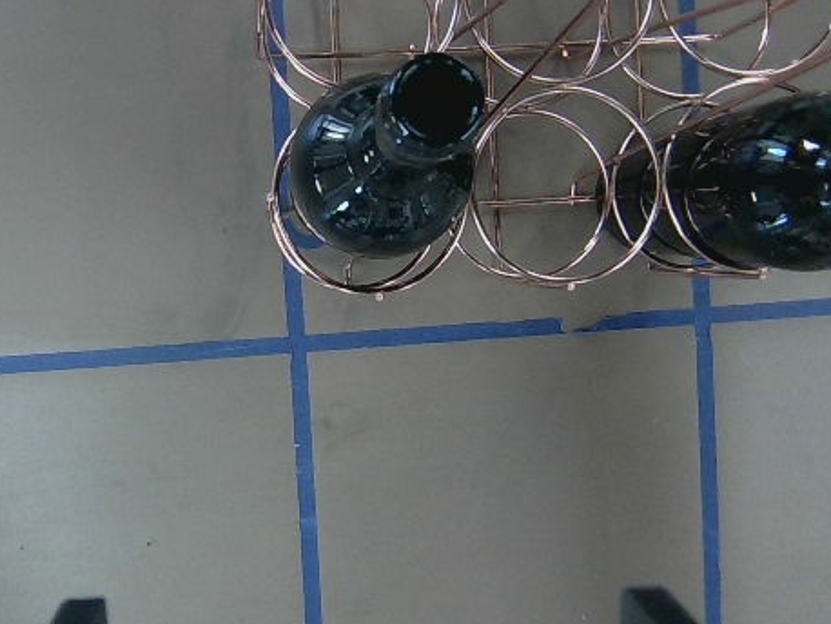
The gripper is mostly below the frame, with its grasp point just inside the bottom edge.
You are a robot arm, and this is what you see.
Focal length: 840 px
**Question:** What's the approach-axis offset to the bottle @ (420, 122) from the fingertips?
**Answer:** 0.074 m.

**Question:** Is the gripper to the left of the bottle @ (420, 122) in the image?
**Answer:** Yes.

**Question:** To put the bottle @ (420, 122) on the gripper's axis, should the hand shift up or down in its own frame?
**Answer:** Up.

